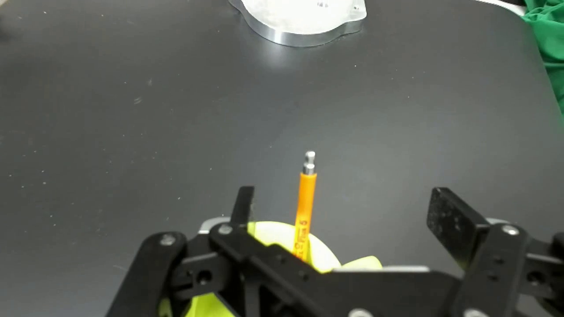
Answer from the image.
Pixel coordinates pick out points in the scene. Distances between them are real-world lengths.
* **Distance (the spot at x=325, y=78, the spot at x=147, y=69):** 20.3 centimetres
* **measured depth of the spot at x=325, y=78:** 38.3 centimetres
* **depth reading for the spot at x=265, y=199:** 28.9 centimetres
